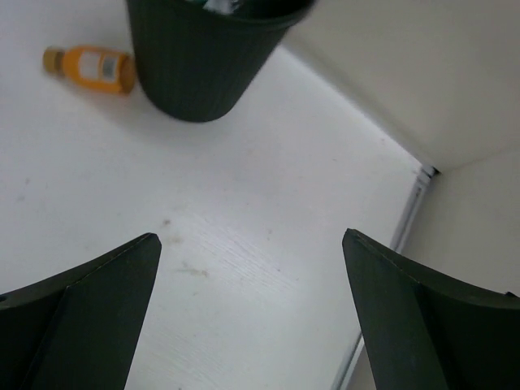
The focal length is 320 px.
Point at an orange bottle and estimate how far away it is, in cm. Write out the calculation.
Pixel: (101, 69)
Endpoints: (44, 55), (135, 77)
Size in the image = √((135 − 44)² + (77 − 55)²) = 94 px
True size ≈ 13.2 cm
Depth = focal length × true size / size in the image = 320 × 13.2 / 94 = 44.9 cm
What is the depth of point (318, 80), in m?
0.665
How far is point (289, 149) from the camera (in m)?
0.602
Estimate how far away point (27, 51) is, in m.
0.480
